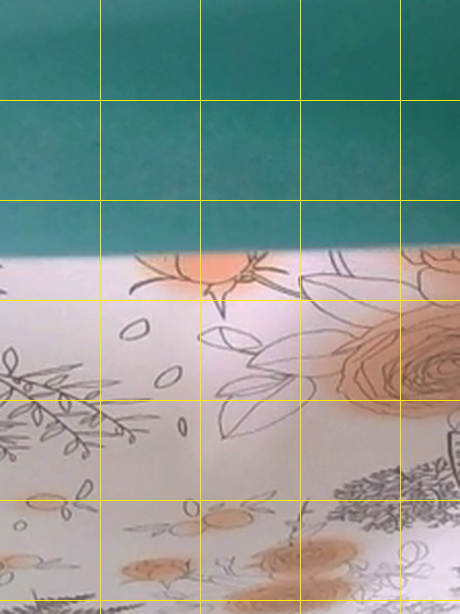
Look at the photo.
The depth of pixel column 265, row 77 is 8 cm.
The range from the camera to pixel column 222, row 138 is 8 cm.
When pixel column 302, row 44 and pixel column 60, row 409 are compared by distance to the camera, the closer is pixel column 302, row 44.
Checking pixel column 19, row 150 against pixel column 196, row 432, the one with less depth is pixel column 19, row 150.
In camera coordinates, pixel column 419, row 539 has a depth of 22 cm.
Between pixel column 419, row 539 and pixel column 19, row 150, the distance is 18 cm.
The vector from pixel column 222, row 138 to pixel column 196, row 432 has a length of 8 cm.
